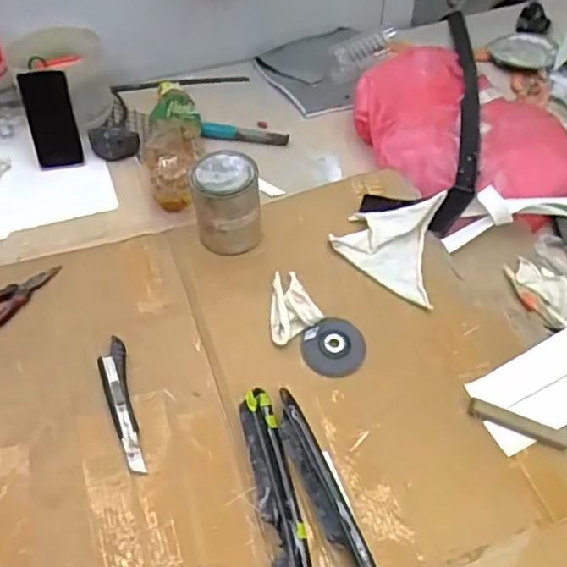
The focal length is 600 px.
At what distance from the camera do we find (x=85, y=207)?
1.01 m

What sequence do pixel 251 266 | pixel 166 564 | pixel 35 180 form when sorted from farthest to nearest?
1. pixel 35 180
2. pixel 251 266
3. pixel 166 564

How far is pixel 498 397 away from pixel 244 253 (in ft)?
1.44

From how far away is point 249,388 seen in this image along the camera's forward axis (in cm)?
83.5

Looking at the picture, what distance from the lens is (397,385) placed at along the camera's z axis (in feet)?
2.75

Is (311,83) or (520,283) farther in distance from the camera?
(311,83)

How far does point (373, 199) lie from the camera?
99.6 centimetres

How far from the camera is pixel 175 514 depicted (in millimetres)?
740

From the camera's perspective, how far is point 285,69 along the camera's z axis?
1.30 metres

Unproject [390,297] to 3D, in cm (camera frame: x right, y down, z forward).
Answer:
(16.7, 2.2, 92.8)

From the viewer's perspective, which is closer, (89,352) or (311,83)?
(89,352)

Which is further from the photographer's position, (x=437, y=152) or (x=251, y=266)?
(x=437, y=152)

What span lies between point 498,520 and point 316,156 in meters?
0.70

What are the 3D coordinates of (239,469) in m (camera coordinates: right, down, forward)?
(-0.057, 0.241, 0.772)

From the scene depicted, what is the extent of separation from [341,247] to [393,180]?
0.17 m

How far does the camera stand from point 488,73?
129.6cm

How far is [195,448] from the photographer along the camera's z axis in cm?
78.8

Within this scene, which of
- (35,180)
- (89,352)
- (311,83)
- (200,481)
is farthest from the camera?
(311,83)

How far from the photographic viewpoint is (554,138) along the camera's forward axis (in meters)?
1.15

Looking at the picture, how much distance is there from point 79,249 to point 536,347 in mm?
726

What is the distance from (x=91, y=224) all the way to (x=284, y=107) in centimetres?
51.2

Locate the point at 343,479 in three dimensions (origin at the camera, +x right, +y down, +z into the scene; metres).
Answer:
(0.077, 0.254, 0.772)

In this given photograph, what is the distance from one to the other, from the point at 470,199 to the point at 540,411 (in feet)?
1.16
